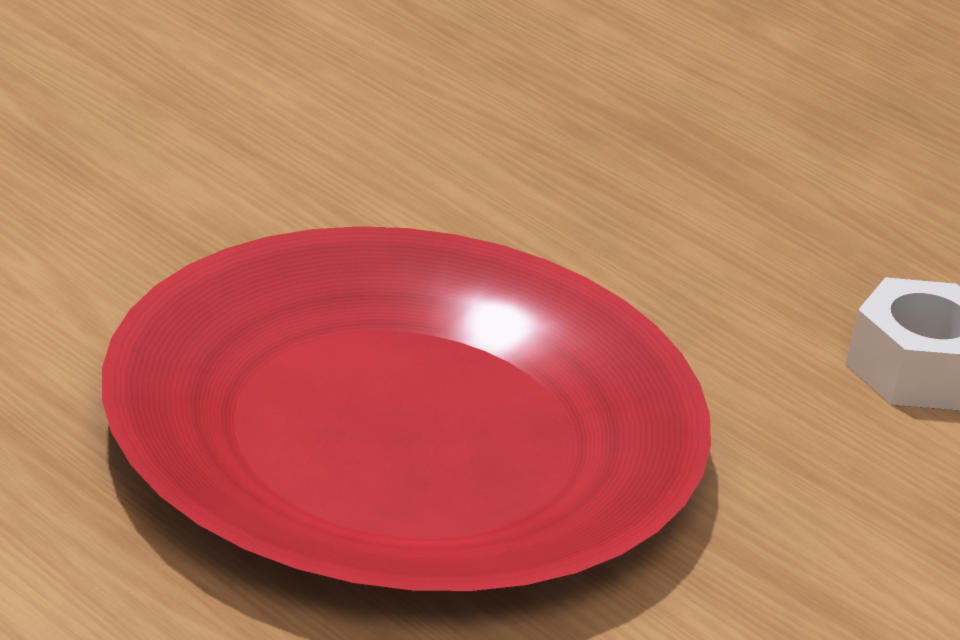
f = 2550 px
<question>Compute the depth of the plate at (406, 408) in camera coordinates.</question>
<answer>0.724 meters.</answer>
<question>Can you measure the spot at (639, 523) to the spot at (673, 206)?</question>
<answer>It's about 0.192 meters.</answer>
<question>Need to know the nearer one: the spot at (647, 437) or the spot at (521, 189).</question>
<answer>It looks like the spot at (647, 437) is nearer.</answer>
